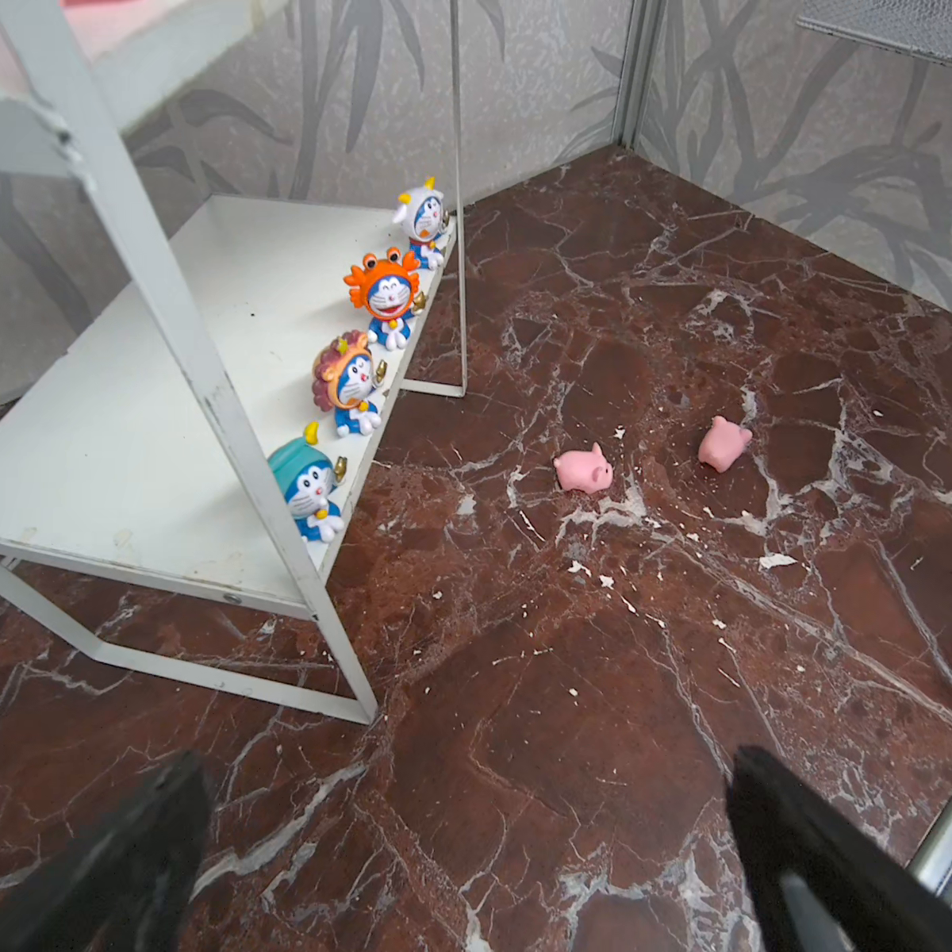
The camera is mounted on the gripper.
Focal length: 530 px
Q1. how much distance between gripper fingers and the pink pig at (586, 474)
A1. 36.0 cm

